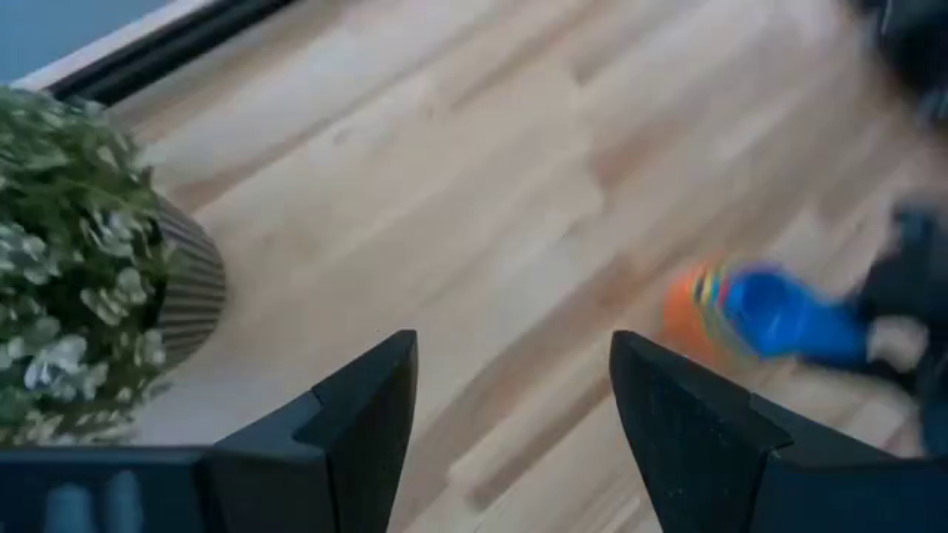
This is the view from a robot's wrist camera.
Question: How far off are the gripper fingertips from the potted plant at pixel (74, 252)? Measure in inches. Round it.
Answer: 6in, roughly.

